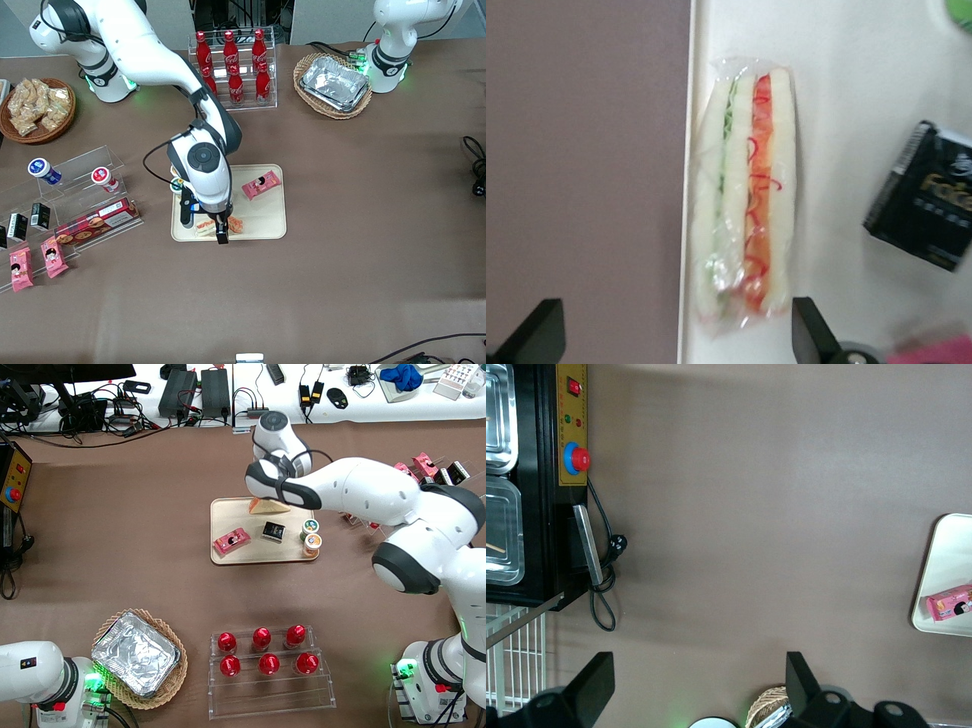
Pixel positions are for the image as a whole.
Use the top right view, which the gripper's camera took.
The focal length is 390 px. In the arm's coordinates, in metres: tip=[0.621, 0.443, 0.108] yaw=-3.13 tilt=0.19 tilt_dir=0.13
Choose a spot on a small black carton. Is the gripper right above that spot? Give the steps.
Small black carton: pixel (939, 196)
Where the gripper would land: (720, 229)
Gap right in the picture ≈ 0.122 m
Gap up in the picture ≈ 0.027 m
Picture right, in the arm's axes = (cos(yaw), sin(yaw)) = (cos(-3.13), sin(-3.13)) = (-1.000, -0.012)
Picture up, in the arm's axes = (-sin(yaw), cos(yaw)) = (0.012, -1.000)
Move = gap right · picture right + gap up · picture up = 0.122 · (-1.000, -0.012) + 0.027 · (0.012, -1.000) = (-0.122, -0.028) m
Target = tip + move = (0.621, 0.443) + (-0.122, -0.028) = (0.499, 0.415) m
Distance to move = √((-0.122)² + (-0.028)²) = 0.125 m
Lined up (within 0.02 m)? 0.125 ≥ 0.02, so no
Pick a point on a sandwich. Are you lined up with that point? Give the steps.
Sandwich: pixel (744, 190)
Where the gripper would land: (720, 229)
Gap right in the picture ≈ 0.015 m
Gap up in the picture ≈ 0.027 m
Picture right, in the arm's axes = (cos(yaw), sin(yaw)) = (cos(-3.13), sin(-3.13)) = (-1.000, -0.012)
Picture up, in the arm's axes = (-sin(yaw), cos(yaw)) = (0.012, -1.000)
Move = gap right · picture right + gap up · picture up = 0.015 · (-1.000, -0.012) + 0.027 · (0.012, -1.000) = (-0.015, -0.027) m
Target = tip + move = (0.621, 0.443) + (-0.015, -0.027) = (0.606, 0.416) m
Distance to move = √((-0.015)² + (-0.027)²) = 0.031 m
Lined up (within 0.02 m)? 0.031 ≥ 0.02, so no
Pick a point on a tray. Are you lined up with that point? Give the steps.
Tray: pixel (853, 47)
Where the gripper would land: (720, 229)
Gap right in the picture ≈ 0.080 m
Gap up in the picture ≈ 0.110 m
Picture right, in the arm's axes = (cos(yaw), sin(yaw)) = (cos(-3.13), sin(-3.13)) = (-1.000, -0.012)
Picture up, in the arm's axes = (-sin(yaw), cos(yaw)) = (0.012, -1.000)
Move = gap right · picture right + gap up · picture up = 0.080 · (-1.000, -0.012) + 0.110 · (0.012, -1.000) = (-0.079, -0.111) m
Target = tip + move = (0.621, 0.443) + (-0.079, -0.111) = (0.542, 0.332) m
Distance to move = √((-0.079)² + (-0.111)²) = 0.136 m
Lined up (within 0.02 m)? 0.136 ≥ 0.02, so no
